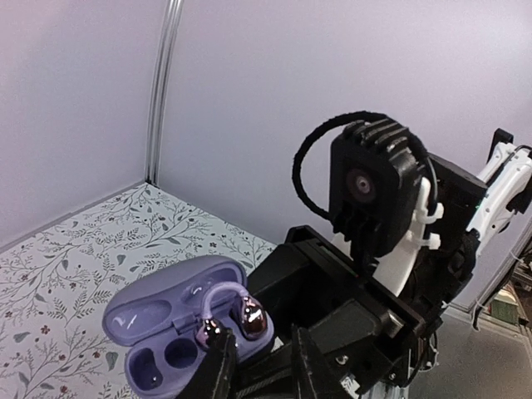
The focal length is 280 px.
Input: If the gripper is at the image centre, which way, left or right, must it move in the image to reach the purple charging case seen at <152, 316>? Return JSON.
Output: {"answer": "left"}
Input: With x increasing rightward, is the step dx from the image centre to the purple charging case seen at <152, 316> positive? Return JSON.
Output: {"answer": "no"}
